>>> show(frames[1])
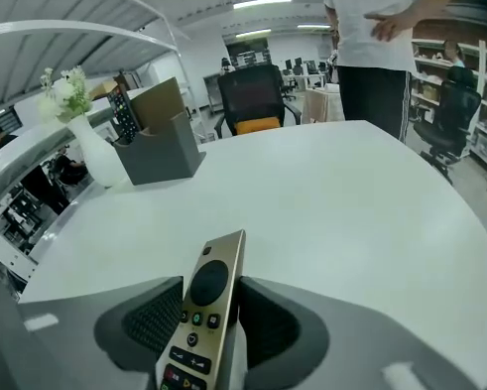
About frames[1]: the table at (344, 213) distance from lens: 15.0 cm.
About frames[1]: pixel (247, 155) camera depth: 28.0 cm.
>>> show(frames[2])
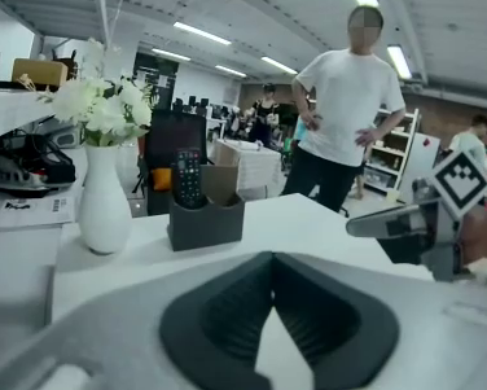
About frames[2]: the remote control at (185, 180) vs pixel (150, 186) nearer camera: The remote control at (185, 180).
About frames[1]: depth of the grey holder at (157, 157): 23.7 cm.
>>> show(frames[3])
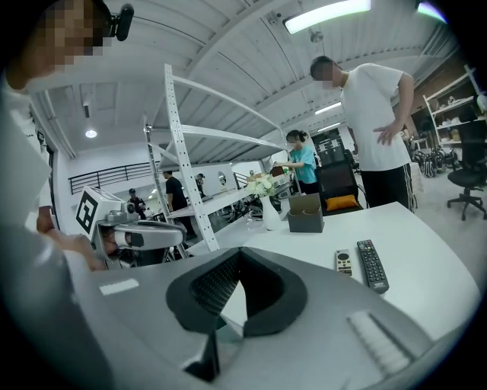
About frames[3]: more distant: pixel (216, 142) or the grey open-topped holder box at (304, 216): Pixel (216, 142).
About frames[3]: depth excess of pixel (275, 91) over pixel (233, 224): 86.4 cm.
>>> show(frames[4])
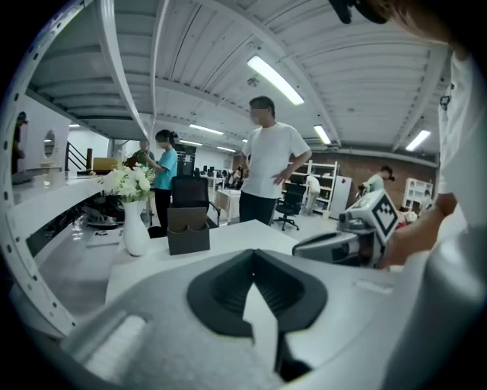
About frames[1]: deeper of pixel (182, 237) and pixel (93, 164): Pixel (93, 164).
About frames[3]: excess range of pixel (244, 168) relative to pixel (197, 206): 438.1 cm.
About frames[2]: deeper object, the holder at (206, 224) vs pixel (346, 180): Pixel (346, 180).
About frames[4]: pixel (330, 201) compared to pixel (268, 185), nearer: Pixel (268, 185).
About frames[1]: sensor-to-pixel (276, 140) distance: 31.3 cm.
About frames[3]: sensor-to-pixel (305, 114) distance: 346.1 cm.
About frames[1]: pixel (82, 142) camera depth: 23.6 cm.
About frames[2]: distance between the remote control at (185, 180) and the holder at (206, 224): 10.2 cm.
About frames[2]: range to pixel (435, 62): 201.4 cm.
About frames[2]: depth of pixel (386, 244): 24.4 cm.
